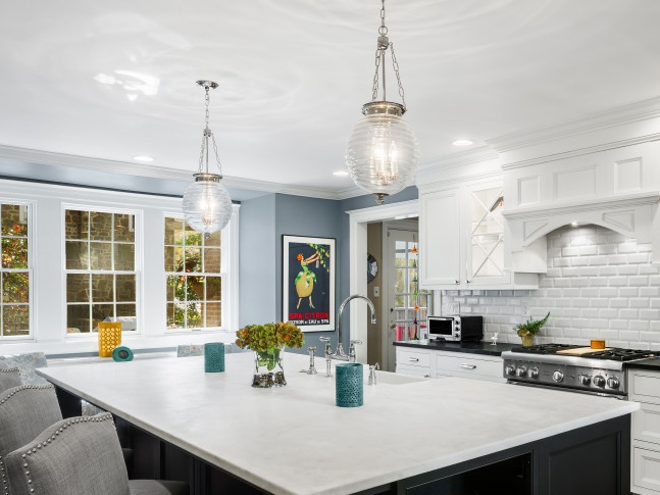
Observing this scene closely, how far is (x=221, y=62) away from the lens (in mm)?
3245

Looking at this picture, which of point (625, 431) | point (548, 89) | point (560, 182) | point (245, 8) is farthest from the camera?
point (560, 182)

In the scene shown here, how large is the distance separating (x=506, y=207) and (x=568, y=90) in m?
1.22

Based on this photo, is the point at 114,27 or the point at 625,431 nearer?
the point at 625,431

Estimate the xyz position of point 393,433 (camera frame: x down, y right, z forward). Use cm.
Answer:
(57, 20, 176)

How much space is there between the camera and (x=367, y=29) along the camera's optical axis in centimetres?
275

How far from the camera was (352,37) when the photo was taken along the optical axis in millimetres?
2855

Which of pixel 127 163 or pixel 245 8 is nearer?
pixel 245 8

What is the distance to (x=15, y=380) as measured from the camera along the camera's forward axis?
2694 mm

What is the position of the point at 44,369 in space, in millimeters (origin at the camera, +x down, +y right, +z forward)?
(721, -1646, 3583)

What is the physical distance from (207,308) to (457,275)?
3475mm

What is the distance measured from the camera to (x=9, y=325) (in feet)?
20.1

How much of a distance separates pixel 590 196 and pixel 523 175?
61 centimetres

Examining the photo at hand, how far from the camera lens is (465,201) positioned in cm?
506

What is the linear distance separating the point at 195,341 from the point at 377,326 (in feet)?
7.36

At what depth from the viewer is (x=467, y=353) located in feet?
15.0

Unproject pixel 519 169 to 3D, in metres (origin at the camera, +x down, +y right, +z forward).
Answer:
(-0.60, 1.47, 4.42)

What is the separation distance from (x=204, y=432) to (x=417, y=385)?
110 centimetres

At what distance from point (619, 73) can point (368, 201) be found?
381cm

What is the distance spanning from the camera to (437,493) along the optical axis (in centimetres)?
181

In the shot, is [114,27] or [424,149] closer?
[114,27]

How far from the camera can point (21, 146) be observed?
5.19 m

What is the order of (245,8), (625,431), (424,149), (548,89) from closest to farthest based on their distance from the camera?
(625,431) < (245,8) < (548,89) < (424,149)
